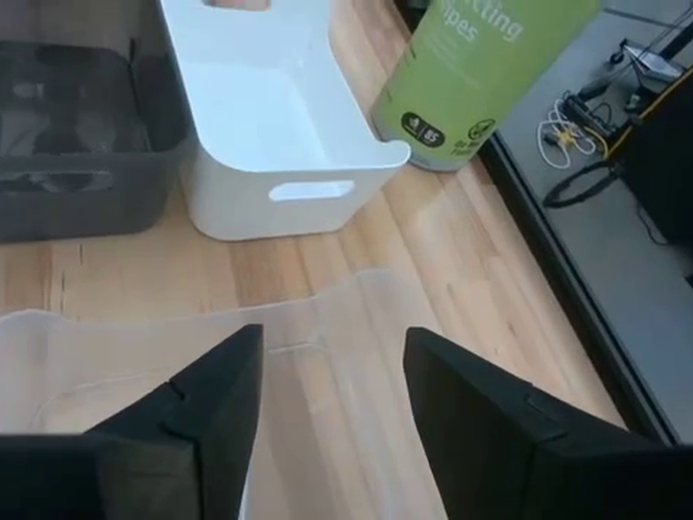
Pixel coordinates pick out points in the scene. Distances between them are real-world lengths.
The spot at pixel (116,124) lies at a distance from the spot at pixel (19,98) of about 2.6 in.
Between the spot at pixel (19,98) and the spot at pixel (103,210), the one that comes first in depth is the spot at pixel (103,210).
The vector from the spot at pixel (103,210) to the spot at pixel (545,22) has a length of 12.0 in.
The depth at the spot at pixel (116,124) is 12.7 in.
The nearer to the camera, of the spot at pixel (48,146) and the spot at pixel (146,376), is the spot at pixel (146,376).
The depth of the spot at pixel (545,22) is 12.7 in.
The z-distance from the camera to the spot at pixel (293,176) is 10.3 in.
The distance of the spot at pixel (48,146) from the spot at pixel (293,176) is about 6.8 in.
